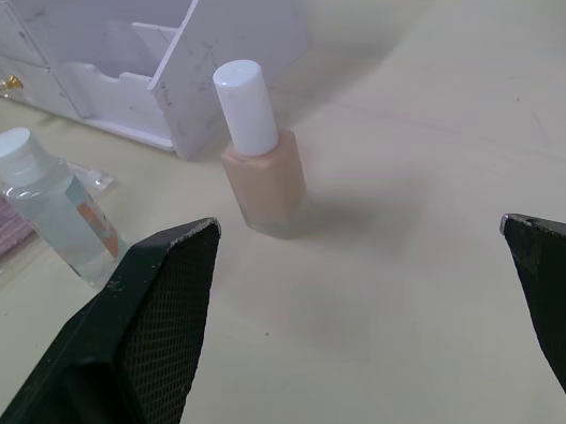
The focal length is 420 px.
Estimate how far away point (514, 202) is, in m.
0.256
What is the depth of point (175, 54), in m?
0.284
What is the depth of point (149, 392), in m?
0.062
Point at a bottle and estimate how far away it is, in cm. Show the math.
Location: (43, 190)
Edge pixels: (32, 225), (79, 181)
Apparent size = sqrt((79 - 32)^2 + (225 - 181)^2) = 64 px
Physical size: about 3.1 cm
Distance = focal length * physical size / apparent size = 420 * 3.1 / 64 = 20.3 cm
